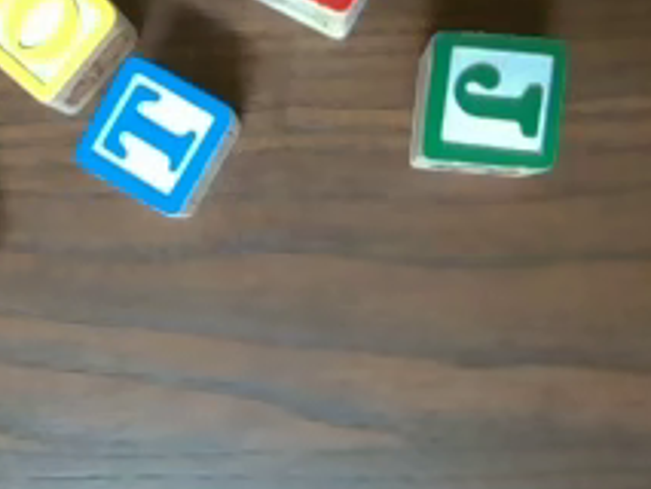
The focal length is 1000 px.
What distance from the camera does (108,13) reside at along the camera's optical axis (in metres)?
0.238

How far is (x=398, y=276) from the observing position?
0.884ft

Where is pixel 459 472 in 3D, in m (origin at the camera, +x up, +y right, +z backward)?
(-0.060, 0.034, -0.270)

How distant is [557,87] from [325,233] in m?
0.068

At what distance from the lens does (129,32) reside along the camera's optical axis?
0.836 ft

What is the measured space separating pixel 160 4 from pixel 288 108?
0.148 ft

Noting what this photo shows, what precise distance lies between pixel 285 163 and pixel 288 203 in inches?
0.42

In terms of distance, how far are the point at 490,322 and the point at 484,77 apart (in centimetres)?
6.7

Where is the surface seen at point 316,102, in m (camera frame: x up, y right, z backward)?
(0.038, -0.003, -0.269)

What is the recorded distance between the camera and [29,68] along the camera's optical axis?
237mm

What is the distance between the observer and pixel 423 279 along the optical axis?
0.270 m

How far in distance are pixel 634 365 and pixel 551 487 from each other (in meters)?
0.038

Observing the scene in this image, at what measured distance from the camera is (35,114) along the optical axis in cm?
26.8

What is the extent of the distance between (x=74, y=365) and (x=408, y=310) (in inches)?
3.60

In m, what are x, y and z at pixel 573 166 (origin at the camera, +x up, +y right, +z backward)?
(0.020, 0.061, -0.270)

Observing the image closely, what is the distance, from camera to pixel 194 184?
238 millimetres

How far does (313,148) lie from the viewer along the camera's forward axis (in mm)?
269

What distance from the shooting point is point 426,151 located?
0.783 feet
